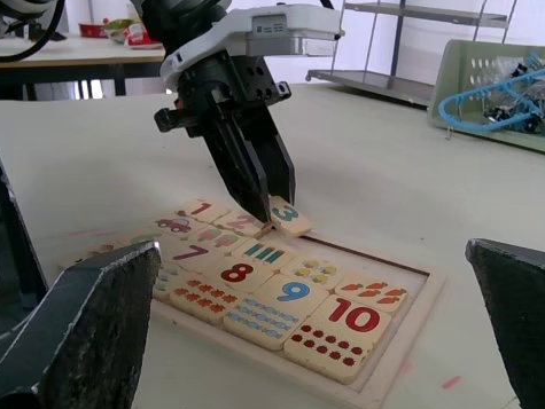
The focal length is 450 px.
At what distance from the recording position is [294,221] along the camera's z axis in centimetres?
31.2

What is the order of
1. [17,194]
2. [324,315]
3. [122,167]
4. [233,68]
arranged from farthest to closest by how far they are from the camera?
[122,167] → [17,194] → [233,68] → [324,315]

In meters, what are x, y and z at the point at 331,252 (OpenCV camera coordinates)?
(0.038, 0.032, 0.293)

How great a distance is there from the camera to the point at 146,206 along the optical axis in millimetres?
354

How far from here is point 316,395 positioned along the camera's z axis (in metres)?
0.18

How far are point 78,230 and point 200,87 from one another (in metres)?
0.14

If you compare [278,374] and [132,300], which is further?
[278,374]

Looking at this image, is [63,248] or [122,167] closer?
[63,248]

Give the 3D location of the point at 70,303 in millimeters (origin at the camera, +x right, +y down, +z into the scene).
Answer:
(-30, 15, 66)

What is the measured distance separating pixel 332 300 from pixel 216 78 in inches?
5.94

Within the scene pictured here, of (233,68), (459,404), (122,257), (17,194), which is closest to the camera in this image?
(122,257)

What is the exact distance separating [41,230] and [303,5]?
9.12 inches

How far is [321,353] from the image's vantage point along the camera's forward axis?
0.661ft

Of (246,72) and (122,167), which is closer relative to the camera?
(246,72)

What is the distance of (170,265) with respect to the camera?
26.7cm

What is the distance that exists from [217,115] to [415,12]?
647 millimetres

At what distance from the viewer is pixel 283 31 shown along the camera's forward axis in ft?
0.79

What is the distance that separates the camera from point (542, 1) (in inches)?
30.52

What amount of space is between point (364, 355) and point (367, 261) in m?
0.09

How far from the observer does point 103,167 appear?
1.434ft

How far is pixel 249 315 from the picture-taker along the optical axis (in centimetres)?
22.5

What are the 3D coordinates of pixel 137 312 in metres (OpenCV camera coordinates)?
(-0.027, 0.021, 0.086)

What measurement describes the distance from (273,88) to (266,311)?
0.16 m
